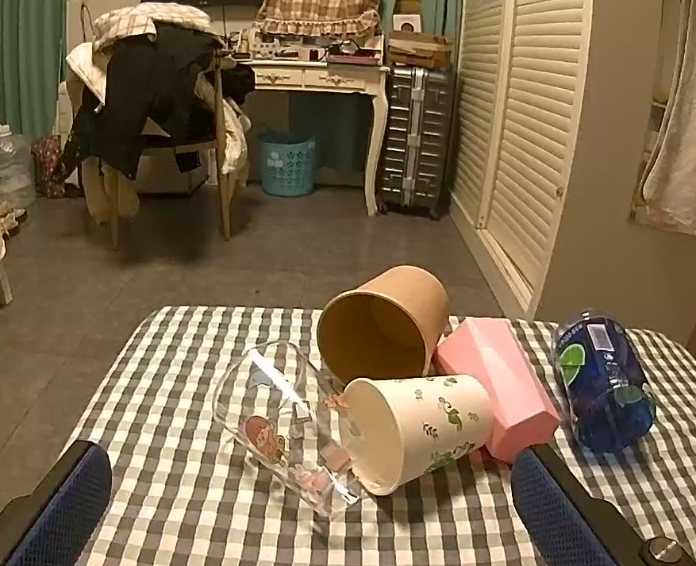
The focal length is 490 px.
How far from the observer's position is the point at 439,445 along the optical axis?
26.8 cm

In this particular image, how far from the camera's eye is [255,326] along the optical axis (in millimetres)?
443

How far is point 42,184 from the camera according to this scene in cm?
229.0

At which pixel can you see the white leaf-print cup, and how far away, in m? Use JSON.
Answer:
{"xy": [420, 426], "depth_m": 0.262}

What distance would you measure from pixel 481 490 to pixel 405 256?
5.448 feet

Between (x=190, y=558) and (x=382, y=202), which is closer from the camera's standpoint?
(x=190, y=558)

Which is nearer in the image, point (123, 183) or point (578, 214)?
point (578, 214)

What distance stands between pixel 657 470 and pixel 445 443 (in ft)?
0.634

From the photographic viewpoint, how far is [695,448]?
1.039 feet

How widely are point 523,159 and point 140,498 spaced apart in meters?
1.565

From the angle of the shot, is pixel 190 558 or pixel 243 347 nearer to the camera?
pixel 190 558

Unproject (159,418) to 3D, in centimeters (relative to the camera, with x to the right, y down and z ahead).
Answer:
(-13.4, 9.6, 32.1)

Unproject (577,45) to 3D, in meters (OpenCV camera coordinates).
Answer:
(0.630, -0.646, 1.112)

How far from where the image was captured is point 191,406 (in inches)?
13.27

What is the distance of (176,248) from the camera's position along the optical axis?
1.833 meters

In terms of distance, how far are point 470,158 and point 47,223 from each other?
78.98 inches

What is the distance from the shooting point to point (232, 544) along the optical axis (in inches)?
9.35

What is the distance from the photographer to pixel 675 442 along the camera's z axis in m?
0.325
